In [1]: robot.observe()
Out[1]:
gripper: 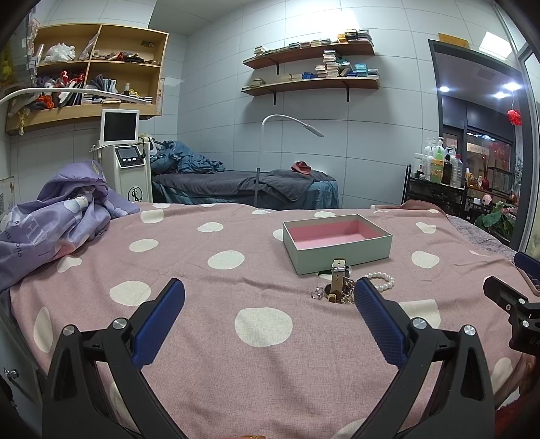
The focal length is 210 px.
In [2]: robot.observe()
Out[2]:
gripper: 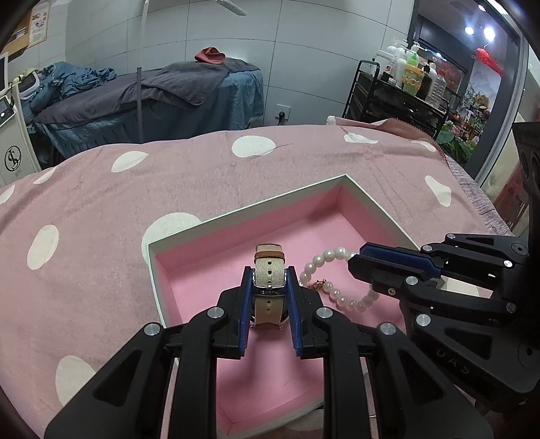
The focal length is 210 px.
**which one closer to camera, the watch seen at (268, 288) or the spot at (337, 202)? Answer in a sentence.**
It looks like the watch seen at (268, 288) is nearer.

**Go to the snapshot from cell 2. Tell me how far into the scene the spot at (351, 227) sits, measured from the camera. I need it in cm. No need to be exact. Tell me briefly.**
Estimated at 22 centimetres.

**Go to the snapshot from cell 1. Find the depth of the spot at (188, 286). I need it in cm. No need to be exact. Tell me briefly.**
Close to 29 centimetres.

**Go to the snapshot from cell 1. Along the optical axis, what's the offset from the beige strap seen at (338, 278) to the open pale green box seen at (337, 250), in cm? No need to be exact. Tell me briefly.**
8 centimetres, approximately.

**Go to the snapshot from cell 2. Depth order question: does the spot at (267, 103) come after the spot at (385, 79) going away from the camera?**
yes

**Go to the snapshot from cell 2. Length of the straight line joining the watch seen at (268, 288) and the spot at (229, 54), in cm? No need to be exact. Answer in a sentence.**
I'd say 137 centimetres.

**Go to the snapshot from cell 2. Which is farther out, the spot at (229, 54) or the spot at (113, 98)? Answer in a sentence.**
The spot at (229, 54) is the more distant one.

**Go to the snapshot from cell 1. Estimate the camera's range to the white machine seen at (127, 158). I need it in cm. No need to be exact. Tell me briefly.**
119 centimetres from the camera.

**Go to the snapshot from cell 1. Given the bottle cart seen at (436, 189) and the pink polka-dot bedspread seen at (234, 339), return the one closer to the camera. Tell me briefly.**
Closer: the pink polka-dot bedspread

